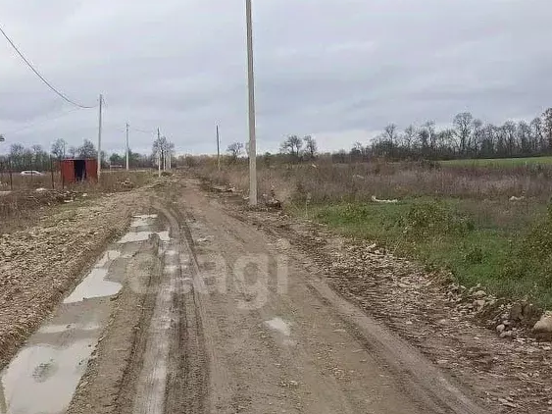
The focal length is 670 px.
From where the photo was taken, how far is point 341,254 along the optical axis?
44.3ft

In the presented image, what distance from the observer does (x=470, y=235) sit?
14.1m

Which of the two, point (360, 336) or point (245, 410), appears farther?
point (360, 336)

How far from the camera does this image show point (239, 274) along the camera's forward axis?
11.4 metres

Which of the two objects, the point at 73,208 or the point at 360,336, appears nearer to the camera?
the point at 360,336

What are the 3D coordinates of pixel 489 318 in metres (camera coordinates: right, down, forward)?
(2.60, 1.38, 8.42)

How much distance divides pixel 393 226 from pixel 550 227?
15.3ft

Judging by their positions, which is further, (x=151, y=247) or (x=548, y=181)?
(x=548, y=181)

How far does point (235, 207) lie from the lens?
2508 cm

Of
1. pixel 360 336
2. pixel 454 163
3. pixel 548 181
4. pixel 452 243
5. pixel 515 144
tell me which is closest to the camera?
pixel 360 336

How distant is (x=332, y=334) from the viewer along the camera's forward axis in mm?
7734

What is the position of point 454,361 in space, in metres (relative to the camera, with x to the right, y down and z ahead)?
(1.78, 1.56, 6.82)

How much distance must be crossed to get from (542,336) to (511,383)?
155cm

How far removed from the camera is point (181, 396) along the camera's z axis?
5.60m

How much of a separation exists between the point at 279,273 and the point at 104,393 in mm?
6176

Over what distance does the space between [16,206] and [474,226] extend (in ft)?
48.6

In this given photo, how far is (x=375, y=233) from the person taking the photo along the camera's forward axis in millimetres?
15199

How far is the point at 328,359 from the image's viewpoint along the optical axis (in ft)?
22.2

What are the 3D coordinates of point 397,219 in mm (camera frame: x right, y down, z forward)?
(2908, 326, 16645)

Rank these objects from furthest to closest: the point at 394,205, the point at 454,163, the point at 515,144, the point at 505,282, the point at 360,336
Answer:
1. the point at 515,144
2. the point at 454,163
3. the point at 394,205
4. the point at 505,282
5. the point at 360,336

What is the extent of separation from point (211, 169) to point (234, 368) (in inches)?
2428

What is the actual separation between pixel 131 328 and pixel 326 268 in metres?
5.08

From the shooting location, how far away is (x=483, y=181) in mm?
30852
